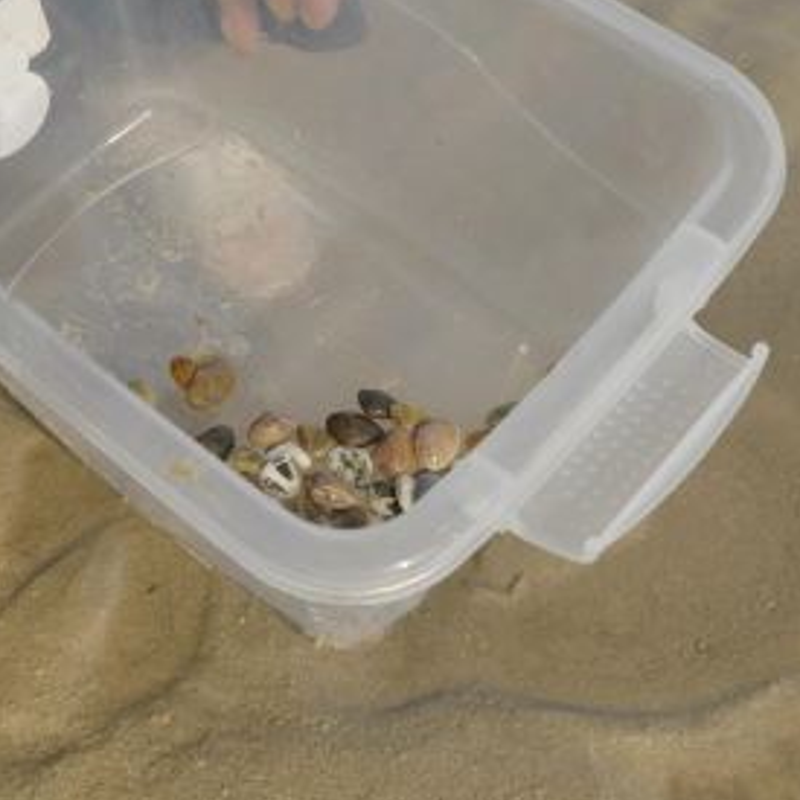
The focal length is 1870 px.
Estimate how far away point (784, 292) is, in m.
1.151
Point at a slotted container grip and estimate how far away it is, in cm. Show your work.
Location: (641, 446)
Edge pixels: (542, 545), (760, 344)
Size in the image = sqrt((760 - 542)^2 + (545 - 344)^2) = 297 px
True size ≈ 14.4 cm
Distance = focal length * true size / size in the image = 1870 * 14.4 / 297 = 90.7 cm
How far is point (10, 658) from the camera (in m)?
1.051
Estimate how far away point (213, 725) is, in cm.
101.8
